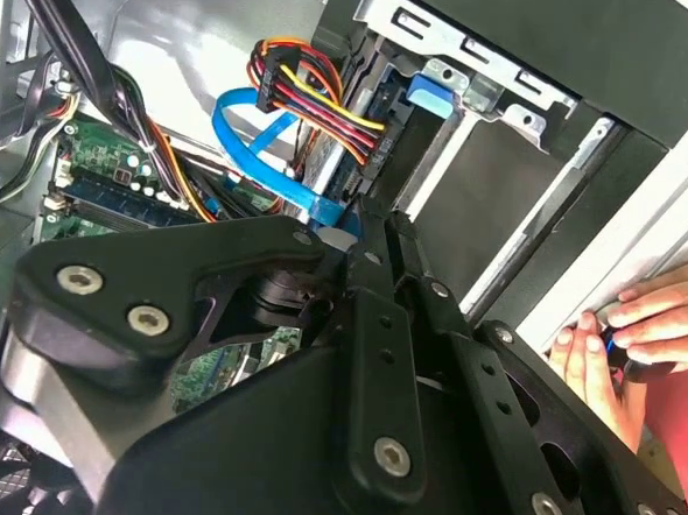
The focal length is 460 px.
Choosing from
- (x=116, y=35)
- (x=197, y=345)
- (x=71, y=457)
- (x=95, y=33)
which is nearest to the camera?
(x=71, y=457)

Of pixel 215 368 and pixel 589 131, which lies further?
pixel 215 368

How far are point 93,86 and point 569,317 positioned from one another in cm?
42.2

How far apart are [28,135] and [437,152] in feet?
0.935

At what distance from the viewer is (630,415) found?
44.8 centimetres

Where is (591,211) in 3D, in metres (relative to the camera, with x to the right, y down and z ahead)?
(0.095, -0.018, 0.174)

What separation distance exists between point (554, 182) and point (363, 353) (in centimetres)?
13.0

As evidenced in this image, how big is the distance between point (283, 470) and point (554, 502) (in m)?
0.042

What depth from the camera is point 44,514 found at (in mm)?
322

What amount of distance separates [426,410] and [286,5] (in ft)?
0.909

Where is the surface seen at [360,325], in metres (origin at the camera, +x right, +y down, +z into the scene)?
(0.003, 0.013, 0.089)

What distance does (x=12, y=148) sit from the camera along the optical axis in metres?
0.316

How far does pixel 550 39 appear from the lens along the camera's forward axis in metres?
0.142

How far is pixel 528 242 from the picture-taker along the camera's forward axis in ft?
0.613

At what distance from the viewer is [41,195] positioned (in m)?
0.338

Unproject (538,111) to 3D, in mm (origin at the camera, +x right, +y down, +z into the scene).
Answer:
(72, -54, 168)

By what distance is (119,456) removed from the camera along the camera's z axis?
62mm

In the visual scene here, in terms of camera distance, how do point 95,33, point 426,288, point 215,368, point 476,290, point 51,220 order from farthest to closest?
point 215,368
point 51,220
point 95,33
point 476,290
point 426,288

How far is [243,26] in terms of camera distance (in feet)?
0.955

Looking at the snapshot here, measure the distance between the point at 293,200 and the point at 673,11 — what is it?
134 mm

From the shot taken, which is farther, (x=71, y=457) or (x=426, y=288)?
(x=426, y=288)

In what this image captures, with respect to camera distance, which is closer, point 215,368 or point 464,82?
point 464,82

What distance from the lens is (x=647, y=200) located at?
0.372m
